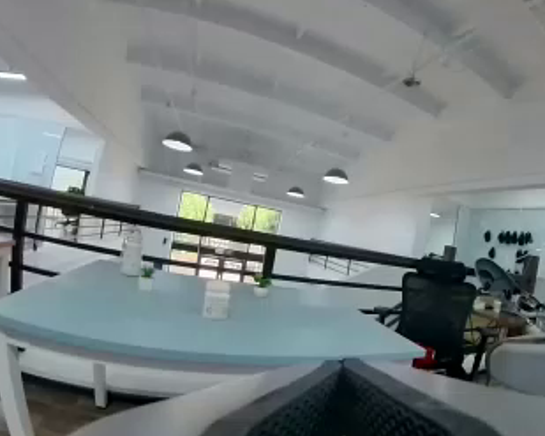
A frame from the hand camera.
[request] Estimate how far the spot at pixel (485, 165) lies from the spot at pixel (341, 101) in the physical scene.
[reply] Roughly 2.92 m.
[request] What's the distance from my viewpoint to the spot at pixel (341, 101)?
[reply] Roughly 4.85 m.
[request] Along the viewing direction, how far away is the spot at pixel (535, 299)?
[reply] Roughly 1.34 m.
